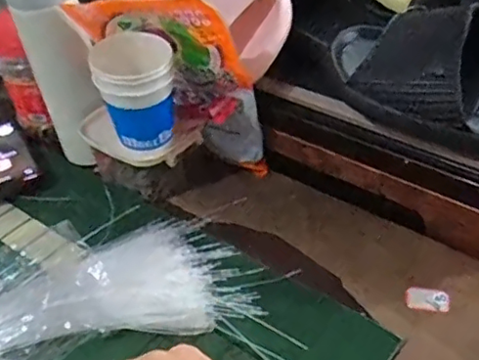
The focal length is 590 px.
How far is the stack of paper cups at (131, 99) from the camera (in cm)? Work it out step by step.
Endpoints: (131, 31), (131, 150)
Actual span ≈ 11.2 cm
Apparent span = 150 - 31 = 119 px
Distance from the camera = focal length * actual span / apparent span = 590 * 11.2 / 119 = 55.5 cm
